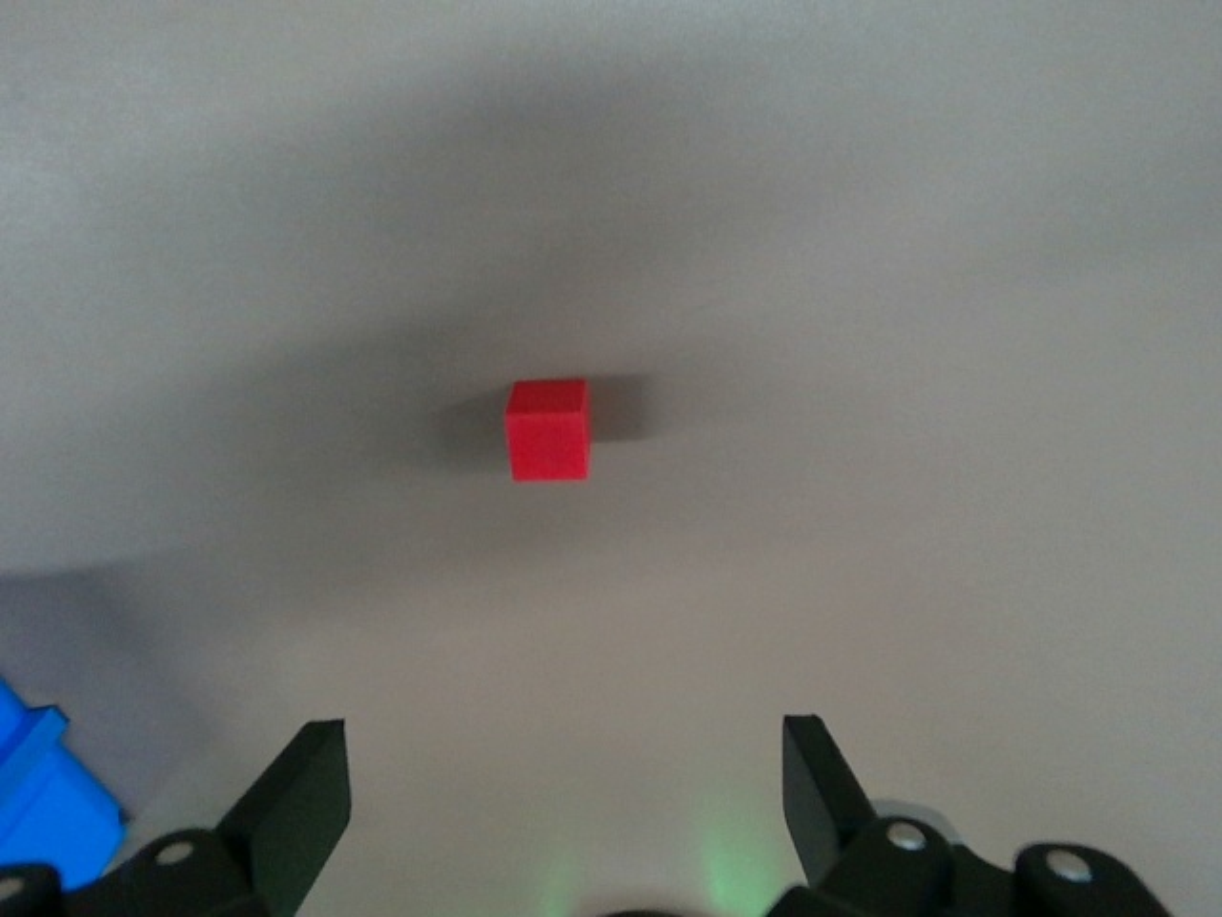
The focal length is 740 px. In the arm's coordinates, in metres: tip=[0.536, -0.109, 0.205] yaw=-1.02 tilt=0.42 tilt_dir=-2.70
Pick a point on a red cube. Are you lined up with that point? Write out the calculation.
Red cube: pixel (548, 409)
Where the gripper would land: (607, 359)
Offset right in the picture ~ -0.025 m
Offset up in the picture ~ -0.012 m
Picture right, in the arm's axes = (cos(yaw), sin(yaw)) = (cos(-1.02), sin(-1.02)) = (0.523, -0.852)
Picture up, in the arm's axes = (-sin(yaw), cos(yaw)) = (0.852, 0.523)
Move = offset right * picture right + offset up * picture up = -0.025 * (0.523, -0.852) + (-0.012) * (0.852, 0.523) = (-0.023, 0.015) m
New position = tip + move = (0.536, -0.109) + (-0.023, 0.015) = (0.513, -0.094) m
Length of the move = sqrt((-0.023)**2 + 0.015**2) = 0.027 m
Lined up (within 0.02 m)? 0.027 >= 0.02, so no
